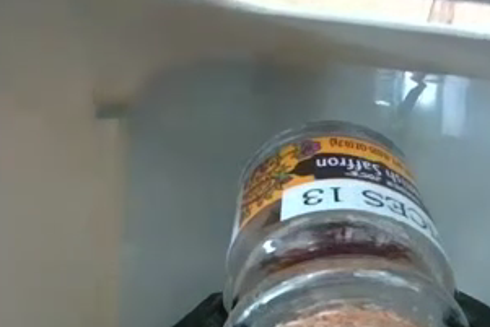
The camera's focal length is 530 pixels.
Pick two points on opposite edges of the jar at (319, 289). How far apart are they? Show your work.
Physical size ≈ 3.6 cm
Endpoints: (227, 284), (453, 297)
Size in pixels = √((453 - 227)² + (297 - 284)²) = 226 px
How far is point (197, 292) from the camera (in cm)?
15.1
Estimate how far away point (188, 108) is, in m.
0.14
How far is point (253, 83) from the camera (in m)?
0.14
